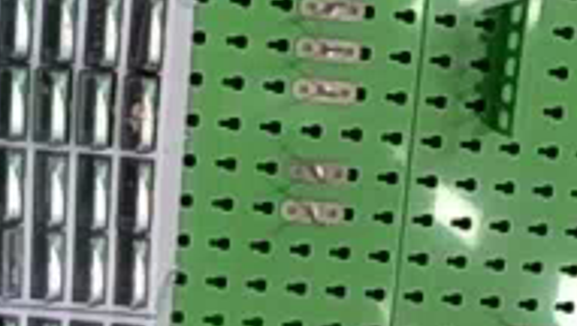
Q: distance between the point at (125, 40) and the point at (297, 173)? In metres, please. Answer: 0.280 m.
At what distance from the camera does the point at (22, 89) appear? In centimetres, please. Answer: 62.7 cm.
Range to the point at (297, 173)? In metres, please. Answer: 0.806 m.
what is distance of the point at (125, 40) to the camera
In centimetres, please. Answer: 62.2 cm.
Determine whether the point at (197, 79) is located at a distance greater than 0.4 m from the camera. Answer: Yep.
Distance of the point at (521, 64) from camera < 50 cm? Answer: Nope.
